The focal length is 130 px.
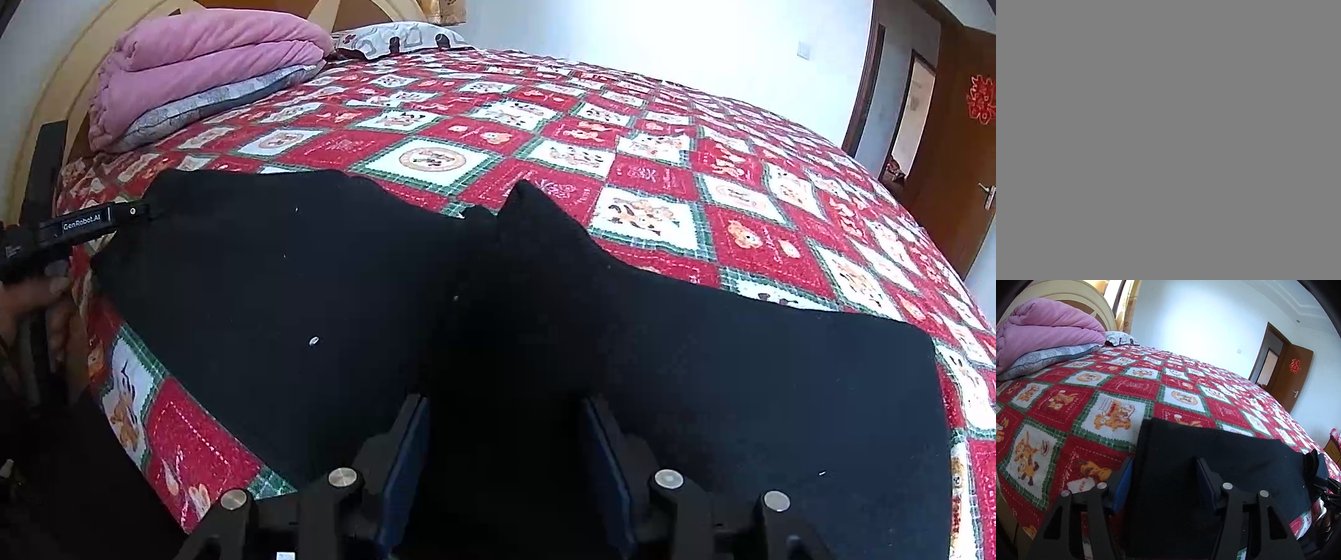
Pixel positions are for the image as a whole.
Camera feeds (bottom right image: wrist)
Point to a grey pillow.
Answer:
[1049,357]

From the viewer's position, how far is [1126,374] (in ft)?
0.90

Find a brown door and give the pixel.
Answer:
(1291,374)

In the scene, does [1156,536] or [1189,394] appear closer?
[1156,536]

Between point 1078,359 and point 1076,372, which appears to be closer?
point 1076,372

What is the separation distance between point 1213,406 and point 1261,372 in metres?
4.92

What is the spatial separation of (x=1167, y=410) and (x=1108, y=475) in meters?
0.12

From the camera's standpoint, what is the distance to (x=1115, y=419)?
6.00 inches

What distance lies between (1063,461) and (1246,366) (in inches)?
116.10

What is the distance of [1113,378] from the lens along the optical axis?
9.58 inches

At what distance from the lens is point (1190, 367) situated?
0.58 metres

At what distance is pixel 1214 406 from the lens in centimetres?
25.4

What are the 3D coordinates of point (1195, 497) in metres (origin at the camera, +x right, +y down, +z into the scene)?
(0.025, 0.056, 0.091)

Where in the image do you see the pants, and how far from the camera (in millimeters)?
(1211, 463), 120 millimeters

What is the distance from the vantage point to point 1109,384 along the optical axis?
0.701 ft

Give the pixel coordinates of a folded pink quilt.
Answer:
(1045, 331)

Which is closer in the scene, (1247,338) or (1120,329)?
(1120,329)

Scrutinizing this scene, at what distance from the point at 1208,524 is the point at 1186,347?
2466 mm

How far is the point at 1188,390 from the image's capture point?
0.28 meters

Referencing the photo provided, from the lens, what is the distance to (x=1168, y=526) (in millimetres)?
74

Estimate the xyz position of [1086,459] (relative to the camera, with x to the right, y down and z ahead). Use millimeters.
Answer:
(-75, 31, 109)
